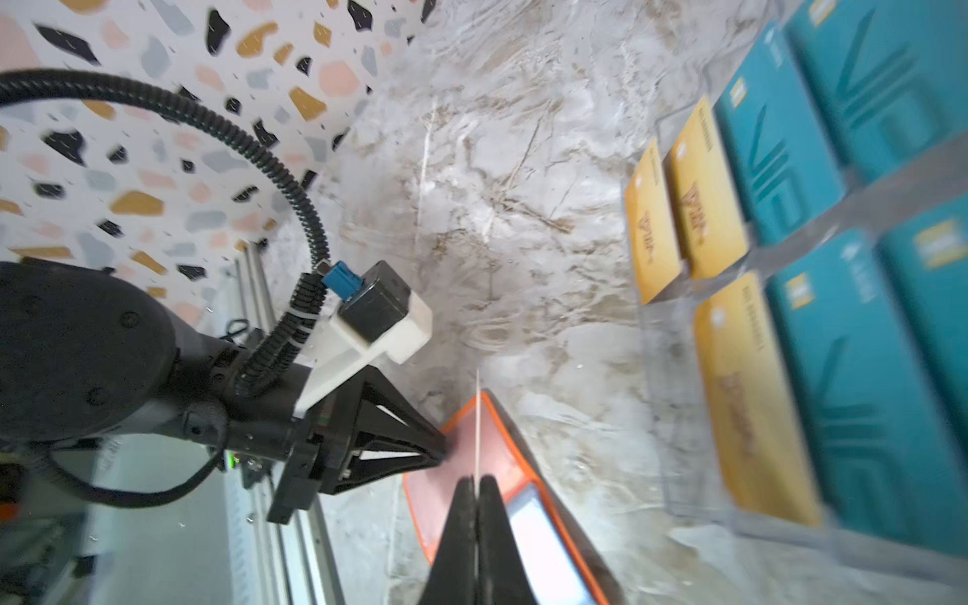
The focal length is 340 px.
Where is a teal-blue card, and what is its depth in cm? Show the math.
Location: (771, 127)
Endpoints: (727, 152), (818, 114)
Size in the image = √((818 − 727)² + (152 − 114)²) = 99 px
Real size ≈ 4.0 cm
Distance from the camera = focal length × real size / size in the image = 340 × 4.0 / 99 = 13.7 cm
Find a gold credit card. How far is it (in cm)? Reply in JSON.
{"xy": [761, 446], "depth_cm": 13.9}
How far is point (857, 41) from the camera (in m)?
0.122
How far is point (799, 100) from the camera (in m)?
0.129
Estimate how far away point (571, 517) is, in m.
0.208
